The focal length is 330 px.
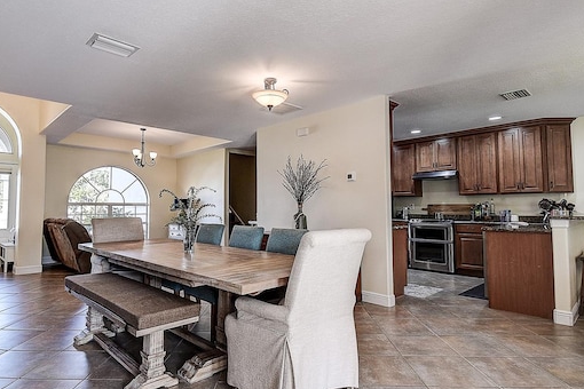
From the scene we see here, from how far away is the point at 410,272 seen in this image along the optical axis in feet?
19.3

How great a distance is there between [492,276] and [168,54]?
12.9ft

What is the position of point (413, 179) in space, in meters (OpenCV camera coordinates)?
(2.32, -0.29, 6.55)

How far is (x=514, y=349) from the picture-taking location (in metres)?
2.63

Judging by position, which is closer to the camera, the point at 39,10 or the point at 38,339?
the point at 39,10

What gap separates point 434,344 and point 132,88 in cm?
379

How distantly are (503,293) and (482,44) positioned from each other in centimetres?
252

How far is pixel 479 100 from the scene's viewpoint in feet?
14.2

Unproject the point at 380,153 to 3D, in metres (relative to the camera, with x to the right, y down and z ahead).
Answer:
(1.01, -0.46, 3.90)

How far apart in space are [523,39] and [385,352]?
2.62 m

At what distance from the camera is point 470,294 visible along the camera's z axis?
14.3ft

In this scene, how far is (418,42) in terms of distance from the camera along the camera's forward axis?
2689 millimetres

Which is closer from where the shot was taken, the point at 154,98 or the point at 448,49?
the point at 448,49

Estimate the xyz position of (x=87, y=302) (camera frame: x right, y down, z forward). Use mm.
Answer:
(-1474, 779, 2227)

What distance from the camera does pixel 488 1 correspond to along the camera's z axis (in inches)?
86.8

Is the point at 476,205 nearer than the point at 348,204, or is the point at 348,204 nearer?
the point at 348,204

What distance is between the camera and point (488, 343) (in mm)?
2744

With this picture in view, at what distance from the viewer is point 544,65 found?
333cm

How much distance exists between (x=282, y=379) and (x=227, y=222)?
5894 mm

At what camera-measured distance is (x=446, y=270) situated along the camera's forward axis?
5.75 meters

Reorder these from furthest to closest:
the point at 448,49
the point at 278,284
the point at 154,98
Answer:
the point at 154,98 > the point at 448,49 > the point at 278,284

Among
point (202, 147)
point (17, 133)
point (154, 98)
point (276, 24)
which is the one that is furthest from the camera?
point (202, 147)

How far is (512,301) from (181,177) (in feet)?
24.1
